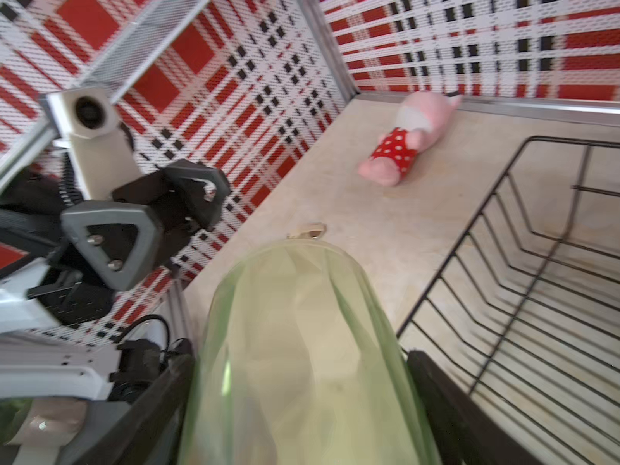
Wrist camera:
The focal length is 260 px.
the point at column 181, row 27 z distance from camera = 488 millimetres.
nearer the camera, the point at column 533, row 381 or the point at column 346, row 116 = The point at column 533, row 381.
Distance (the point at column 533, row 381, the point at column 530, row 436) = 47 millimetres.
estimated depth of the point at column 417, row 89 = 643 millimetres.
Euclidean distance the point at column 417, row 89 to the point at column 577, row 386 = 606 millimetres.
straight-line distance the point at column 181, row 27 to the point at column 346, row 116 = 427 millimetres.
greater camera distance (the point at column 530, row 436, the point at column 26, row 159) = The point at column 26, row 159.
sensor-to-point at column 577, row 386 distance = 258 millimetres.
